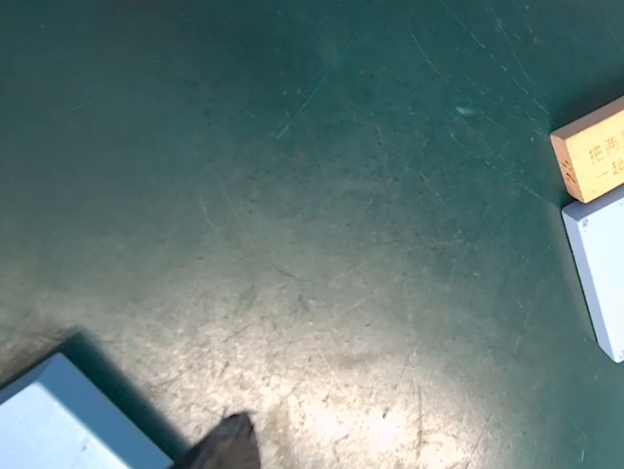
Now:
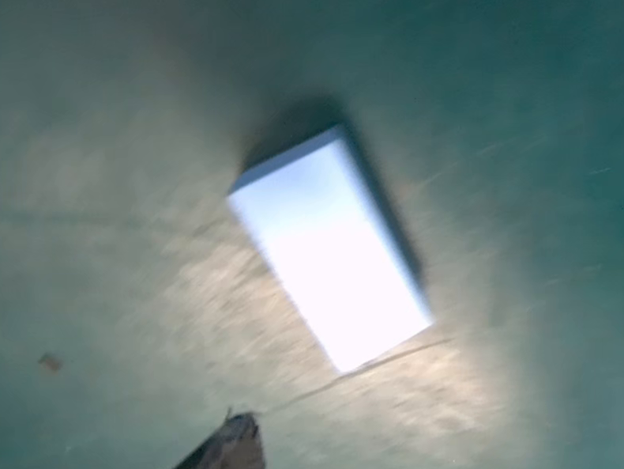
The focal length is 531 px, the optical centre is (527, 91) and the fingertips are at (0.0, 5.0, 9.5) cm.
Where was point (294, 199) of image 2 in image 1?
[11, 440]
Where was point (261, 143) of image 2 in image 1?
out of view
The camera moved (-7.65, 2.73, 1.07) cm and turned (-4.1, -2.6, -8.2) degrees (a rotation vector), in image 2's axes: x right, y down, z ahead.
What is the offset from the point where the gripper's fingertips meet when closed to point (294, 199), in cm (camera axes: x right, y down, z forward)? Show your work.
Same point in image 1: (11, 440)
Lens distortion: small
With the camera's turn undone = (11, 440) rotated by (4.1, 2.6, 8.2) degrees = (36, 307)
Shift in x = 36 - 294 = -258 px
Pixels from centre = 36 - 527 = -491 px
Depth = (focal length * move right - pixels from centre * move ahead) / shift = (531 * (-7.65) - (-491) * 1.07) / (-258) = (-4062.15 - (-525.37)) / (-258) = -3536.78 / (-258) = 13.7 cm
Right of the camera: about -6.0 cm
Down from the camera: about 2.6 cm
Offset = (right, down, depth) - fingertips = (-6.0, 2.6, 13.7) - (0.0, 5.0, 9.5) = (-6.0, -2.4, 4.2) cm
Would closing now pinch that exact spot? no
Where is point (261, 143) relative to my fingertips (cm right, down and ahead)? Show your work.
Same point in image 1: out of view, so can't triangulate
Depth by eye: about 14.5 cm
Right of the camera = (x - centre x) * depth / focal length = (261 - 527) * 14.5 / 531 = -7.3 cm
Down from the camera = (y - centre y) * depth / focal length = (143 - 91) * 14.5 / 531 = 1.4 cm
Offset = (right, down, depth) - fingertips = (-7.3, 1.4, 14.5) - (0.0, 5.0, 9.5) = (-7.3, -3.6, 5.0) cm
Would closing now pinch that exact spot? no
